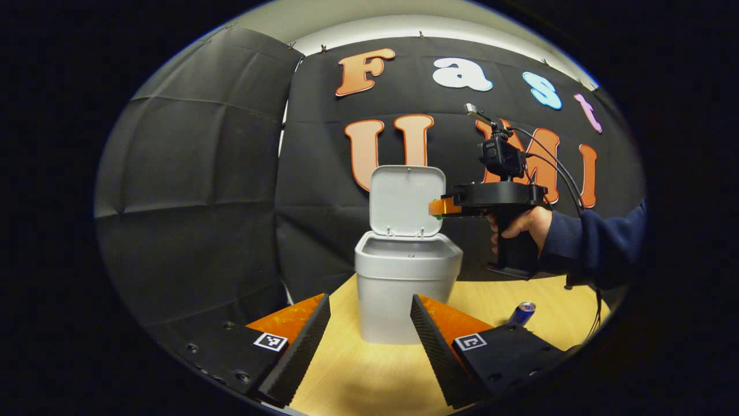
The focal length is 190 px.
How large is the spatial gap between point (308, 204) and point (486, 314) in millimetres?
872

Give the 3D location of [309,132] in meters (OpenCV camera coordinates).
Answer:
(-0.257, -0.389, 0.703)

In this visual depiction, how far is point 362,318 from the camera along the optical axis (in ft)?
1.28

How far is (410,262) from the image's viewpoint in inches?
13.50

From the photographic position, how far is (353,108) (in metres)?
0.66

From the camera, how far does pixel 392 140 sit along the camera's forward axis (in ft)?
2.11

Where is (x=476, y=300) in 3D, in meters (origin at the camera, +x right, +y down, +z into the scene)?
(0.432, 0.406, 0.574)

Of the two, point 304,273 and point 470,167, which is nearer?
point 470,167

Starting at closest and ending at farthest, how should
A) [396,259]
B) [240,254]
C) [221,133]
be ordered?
1. [396,259]
2. [221,133]
3. [240,254]

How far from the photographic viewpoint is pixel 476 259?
64.6cm

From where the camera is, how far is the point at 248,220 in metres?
0.61

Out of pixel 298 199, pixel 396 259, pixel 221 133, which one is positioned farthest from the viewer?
pixel 298 199

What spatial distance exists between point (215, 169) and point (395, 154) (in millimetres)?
663

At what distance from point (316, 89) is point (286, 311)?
3.111 feet

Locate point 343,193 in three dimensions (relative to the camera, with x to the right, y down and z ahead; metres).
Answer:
(-0.107, -0.087, 0.755)

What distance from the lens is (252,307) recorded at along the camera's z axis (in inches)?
23.57

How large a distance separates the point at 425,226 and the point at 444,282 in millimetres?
226

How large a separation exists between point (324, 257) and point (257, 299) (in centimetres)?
40.4

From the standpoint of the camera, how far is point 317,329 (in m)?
0.10

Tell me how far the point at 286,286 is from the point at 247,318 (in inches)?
11.65

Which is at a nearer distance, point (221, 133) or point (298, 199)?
point (221, 133)

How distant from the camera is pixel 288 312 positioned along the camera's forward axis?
0.329 ft
